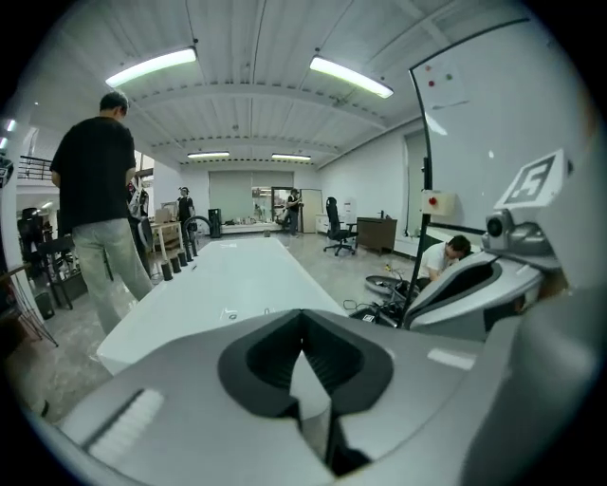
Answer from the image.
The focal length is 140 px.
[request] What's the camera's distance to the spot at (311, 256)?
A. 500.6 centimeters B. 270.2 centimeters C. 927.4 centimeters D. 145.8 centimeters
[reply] B.
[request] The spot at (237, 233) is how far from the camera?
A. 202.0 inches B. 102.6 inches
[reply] A.
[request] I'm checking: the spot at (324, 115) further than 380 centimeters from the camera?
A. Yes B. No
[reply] B.
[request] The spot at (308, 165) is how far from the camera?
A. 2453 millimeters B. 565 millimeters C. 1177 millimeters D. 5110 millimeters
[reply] D.
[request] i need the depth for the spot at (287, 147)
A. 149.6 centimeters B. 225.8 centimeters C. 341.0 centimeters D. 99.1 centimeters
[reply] C.
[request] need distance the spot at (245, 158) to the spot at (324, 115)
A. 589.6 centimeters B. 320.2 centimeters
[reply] B.
